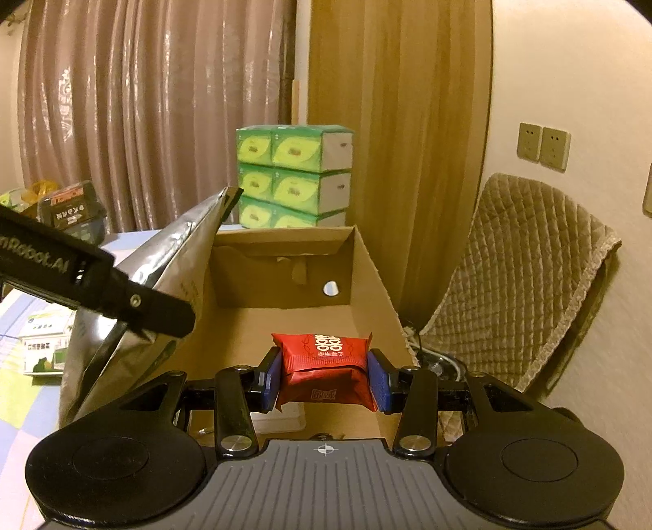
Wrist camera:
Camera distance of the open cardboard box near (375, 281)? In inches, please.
It's roughly 11.7 in from the lens.

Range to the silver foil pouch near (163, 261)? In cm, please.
Somewhere near 13.9 cm.

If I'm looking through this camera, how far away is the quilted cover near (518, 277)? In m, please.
Depth: 0.563 m.

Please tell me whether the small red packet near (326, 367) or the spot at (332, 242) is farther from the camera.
The spot at (332, 242), it's more distant.

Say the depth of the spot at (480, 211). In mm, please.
691 mm.

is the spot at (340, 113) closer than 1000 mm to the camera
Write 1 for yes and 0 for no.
1

